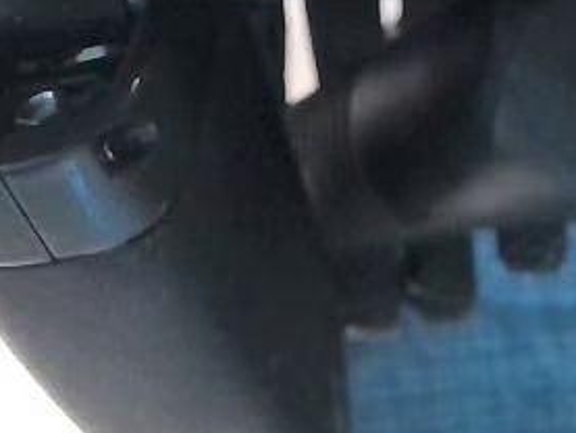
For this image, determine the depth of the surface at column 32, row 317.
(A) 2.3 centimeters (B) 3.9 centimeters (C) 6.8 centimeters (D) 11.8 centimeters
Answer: C
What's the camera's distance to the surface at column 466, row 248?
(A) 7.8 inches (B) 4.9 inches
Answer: B
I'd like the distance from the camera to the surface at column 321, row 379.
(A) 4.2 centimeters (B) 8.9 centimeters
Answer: B
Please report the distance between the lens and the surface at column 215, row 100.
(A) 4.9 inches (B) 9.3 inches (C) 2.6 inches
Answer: C
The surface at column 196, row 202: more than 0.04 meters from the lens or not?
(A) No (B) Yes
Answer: B
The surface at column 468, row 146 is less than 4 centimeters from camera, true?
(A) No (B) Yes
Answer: A
